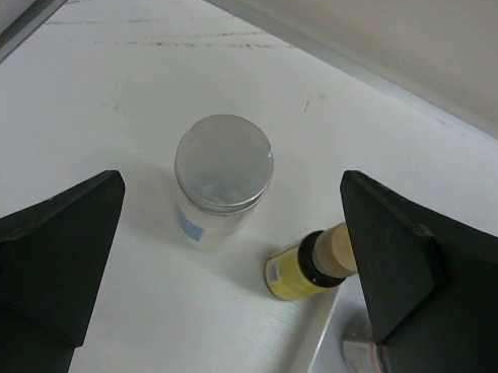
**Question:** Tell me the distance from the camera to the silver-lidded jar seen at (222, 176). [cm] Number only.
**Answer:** 22.4

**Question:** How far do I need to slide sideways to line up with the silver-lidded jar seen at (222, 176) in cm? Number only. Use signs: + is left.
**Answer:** 0.7

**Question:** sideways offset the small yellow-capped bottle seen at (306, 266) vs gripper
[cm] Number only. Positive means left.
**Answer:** -4.5

